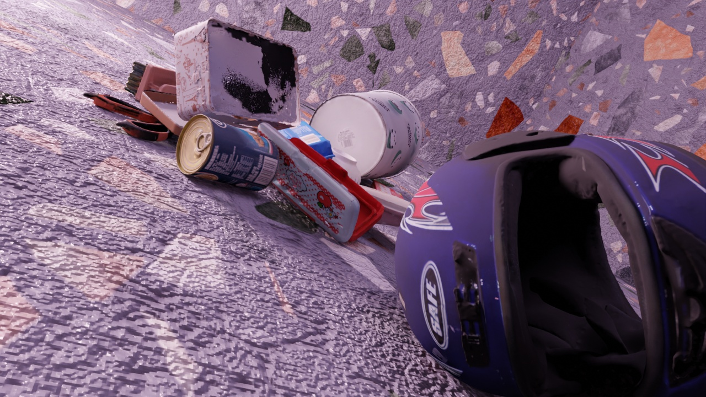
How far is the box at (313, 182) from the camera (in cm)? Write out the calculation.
Endpoints: (258, 126), (374, 224)
Real size ≈ 21.3 cm
Size in pixels = sqrt((374 - 258)^2 + (224 - 126)^2) = 152 px
Focal length ≈ 510 px
Distance from the camera = focal length * real size / size in pixels = 510 * 21.3 / 152 = 71.5 cm
